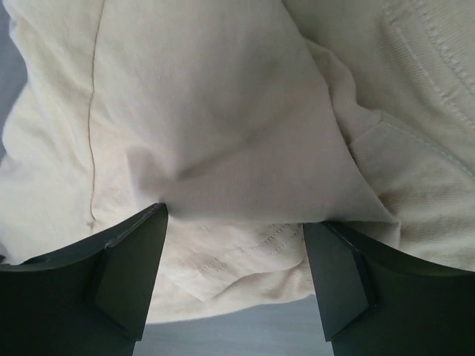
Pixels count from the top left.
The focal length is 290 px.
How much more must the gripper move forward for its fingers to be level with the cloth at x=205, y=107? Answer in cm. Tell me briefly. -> About 3.0cm.
